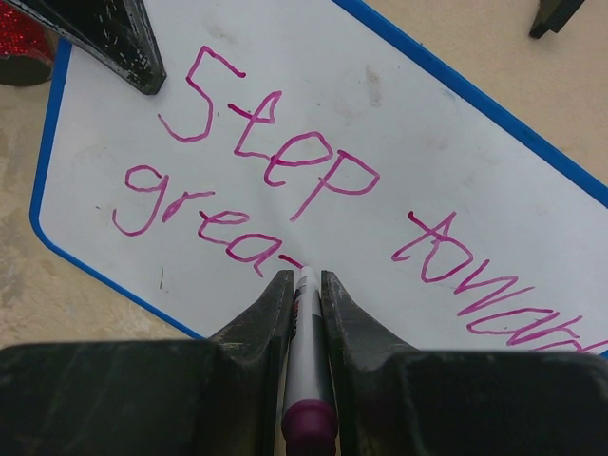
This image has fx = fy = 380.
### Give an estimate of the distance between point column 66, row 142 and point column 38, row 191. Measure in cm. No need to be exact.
4 cm.

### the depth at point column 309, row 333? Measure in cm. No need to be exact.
10 cm.

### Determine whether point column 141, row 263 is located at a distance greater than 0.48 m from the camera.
Nope.

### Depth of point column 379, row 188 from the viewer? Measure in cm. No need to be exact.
18 cm.

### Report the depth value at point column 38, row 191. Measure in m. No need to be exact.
0.22 m.

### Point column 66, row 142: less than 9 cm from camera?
Nope.

